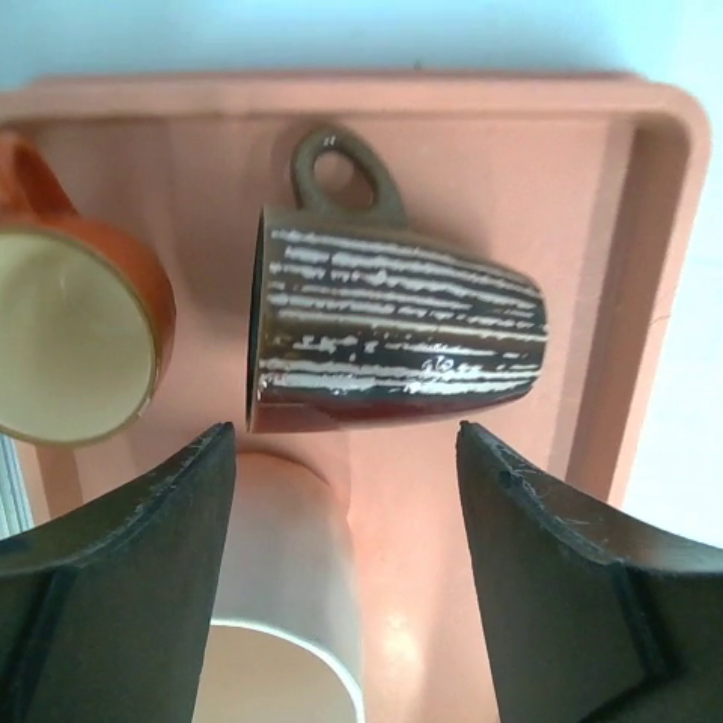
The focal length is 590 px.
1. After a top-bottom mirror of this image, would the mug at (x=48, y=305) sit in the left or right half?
left
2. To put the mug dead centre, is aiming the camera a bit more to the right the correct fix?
no
